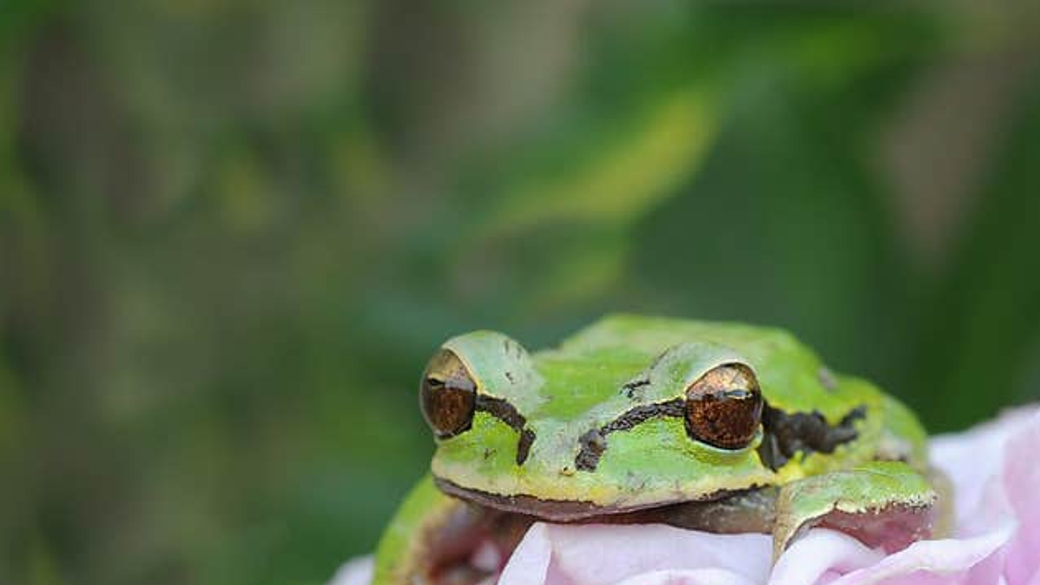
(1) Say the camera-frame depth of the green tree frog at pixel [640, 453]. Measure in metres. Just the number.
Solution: 0.143
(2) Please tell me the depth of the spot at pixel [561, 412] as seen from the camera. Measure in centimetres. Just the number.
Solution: 14.6
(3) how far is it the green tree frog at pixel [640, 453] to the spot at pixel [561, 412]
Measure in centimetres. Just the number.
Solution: 0.6
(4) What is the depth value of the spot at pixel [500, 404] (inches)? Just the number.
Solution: 5.8
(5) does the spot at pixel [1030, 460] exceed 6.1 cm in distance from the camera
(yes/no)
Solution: yes
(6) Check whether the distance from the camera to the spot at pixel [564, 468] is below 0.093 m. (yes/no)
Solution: no
